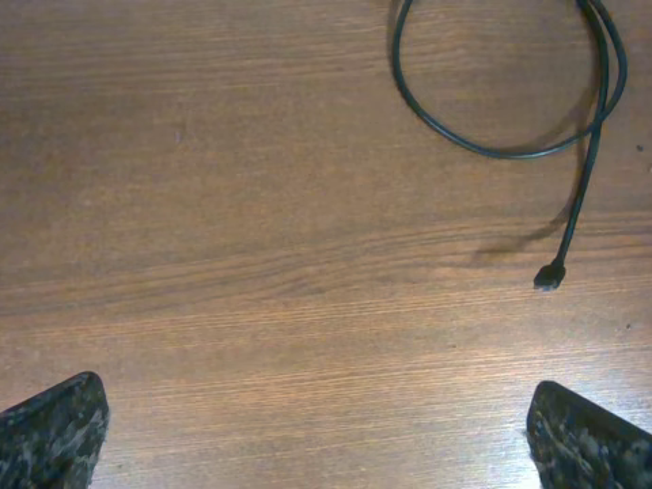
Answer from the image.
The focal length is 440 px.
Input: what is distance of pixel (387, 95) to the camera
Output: Approximately 14.0 inches.
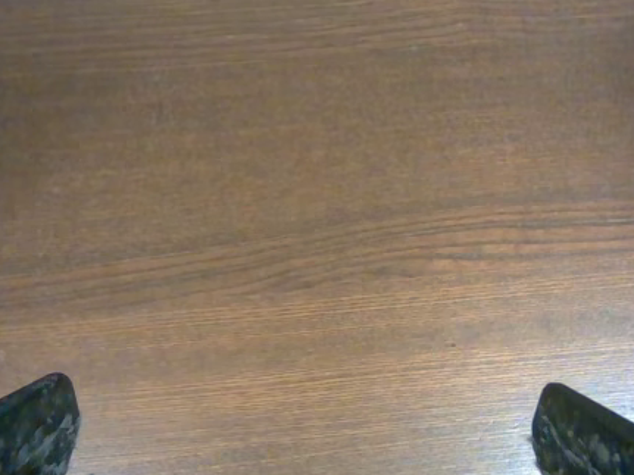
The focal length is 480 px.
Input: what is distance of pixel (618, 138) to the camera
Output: Approximately 13.7 inches.
